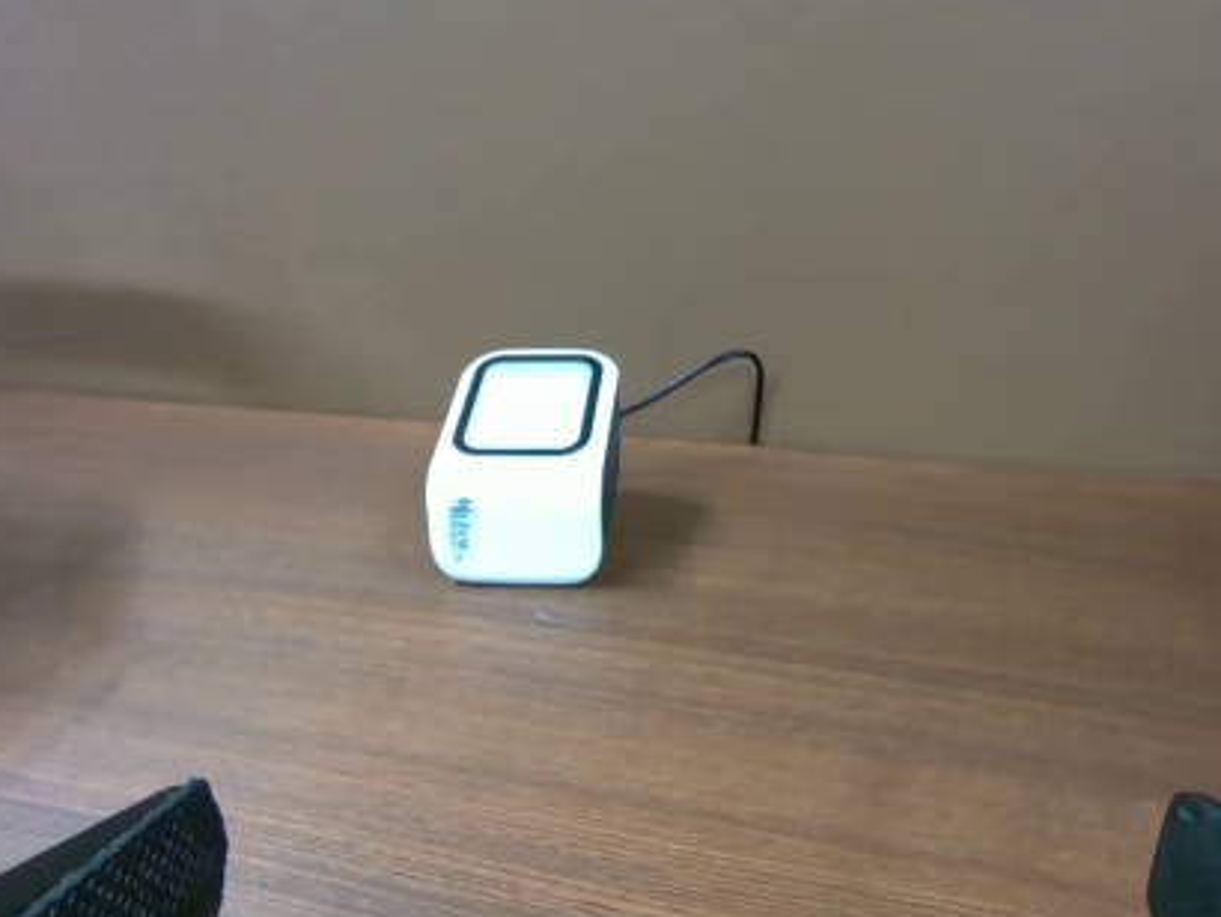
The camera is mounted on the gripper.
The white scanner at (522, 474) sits 47.8 centimeters from the camera.
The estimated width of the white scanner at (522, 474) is 9.3 centimeters.
